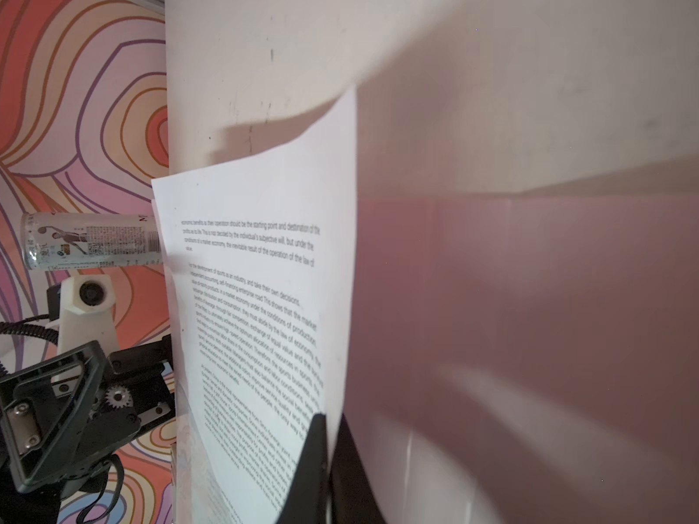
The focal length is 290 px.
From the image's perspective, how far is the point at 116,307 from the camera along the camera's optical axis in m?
0.455

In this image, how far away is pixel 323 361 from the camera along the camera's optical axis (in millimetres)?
103

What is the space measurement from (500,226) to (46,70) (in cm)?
56.8

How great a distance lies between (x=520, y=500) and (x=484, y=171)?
77 millimetres

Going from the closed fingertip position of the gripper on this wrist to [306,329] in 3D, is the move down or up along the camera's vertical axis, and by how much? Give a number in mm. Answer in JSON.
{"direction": "up", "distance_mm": 27}

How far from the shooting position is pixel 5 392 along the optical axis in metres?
0.167

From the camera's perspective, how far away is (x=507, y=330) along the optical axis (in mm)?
76

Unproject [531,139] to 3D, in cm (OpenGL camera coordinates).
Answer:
(3.9, 2.5, -6.7)

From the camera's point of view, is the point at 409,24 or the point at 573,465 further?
the point at 409,24

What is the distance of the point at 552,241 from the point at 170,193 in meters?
0.237

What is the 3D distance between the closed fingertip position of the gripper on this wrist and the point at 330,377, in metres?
0.015

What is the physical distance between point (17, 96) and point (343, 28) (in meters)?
0.497

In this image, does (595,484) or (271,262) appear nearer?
(595,484)

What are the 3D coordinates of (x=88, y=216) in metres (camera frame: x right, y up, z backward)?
(-0.282, 0.046, -0.295)

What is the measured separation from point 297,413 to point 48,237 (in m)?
0.322

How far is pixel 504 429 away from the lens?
0.257ft

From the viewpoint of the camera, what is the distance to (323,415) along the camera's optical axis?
89mm

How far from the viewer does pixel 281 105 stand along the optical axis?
150 mm

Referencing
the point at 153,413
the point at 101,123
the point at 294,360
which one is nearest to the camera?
the point at 294,360

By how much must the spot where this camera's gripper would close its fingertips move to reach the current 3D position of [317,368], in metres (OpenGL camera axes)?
(-0.003, 0.015, -0.011)

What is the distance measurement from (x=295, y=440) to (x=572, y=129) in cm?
13.0

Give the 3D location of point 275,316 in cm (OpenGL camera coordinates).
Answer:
(-3.1, -2.2, -12.1)

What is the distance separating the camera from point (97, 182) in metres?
0.410

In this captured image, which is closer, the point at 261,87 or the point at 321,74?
the point at 321,74

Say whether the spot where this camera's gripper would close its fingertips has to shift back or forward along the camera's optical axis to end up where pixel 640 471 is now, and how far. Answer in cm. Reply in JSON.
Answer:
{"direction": "back", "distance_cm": 3.3}

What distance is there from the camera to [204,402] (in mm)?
199

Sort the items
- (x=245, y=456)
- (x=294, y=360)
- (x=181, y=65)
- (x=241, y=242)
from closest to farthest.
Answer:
(x=294, y=360) → (x=241, y=242) → (x=245, y=456) → (x=181, y=65)
